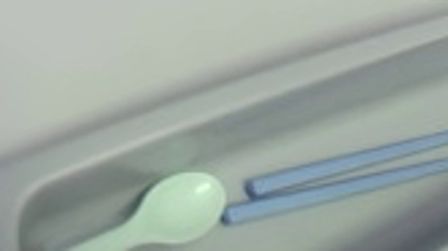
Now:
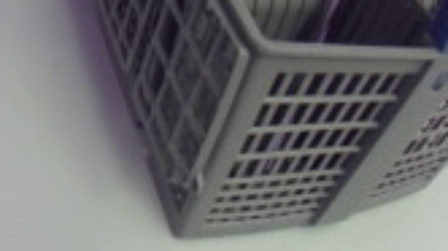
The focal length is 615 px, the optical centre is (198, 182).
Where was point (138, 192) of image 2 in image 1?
out of view
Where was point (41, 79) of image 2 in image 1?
out of view
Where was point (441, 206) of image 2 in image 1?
out of view
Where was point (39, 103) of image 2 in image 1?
out of view
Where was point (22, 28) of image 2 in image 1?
out of view
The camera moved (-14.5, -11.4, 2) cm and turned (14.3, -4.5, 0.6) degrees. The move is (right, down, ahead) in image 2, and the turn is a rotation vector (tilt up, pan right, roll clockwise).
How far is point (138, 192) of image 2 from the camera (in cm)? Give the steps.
In image 1: out of view, so can't triangulate
Depth by eye ≈ 27.3 cm
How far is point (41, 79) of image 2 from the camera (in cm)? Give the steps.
In image 1: out of view, so can't triangulate
Depth by eye ≈ 29.8 cm
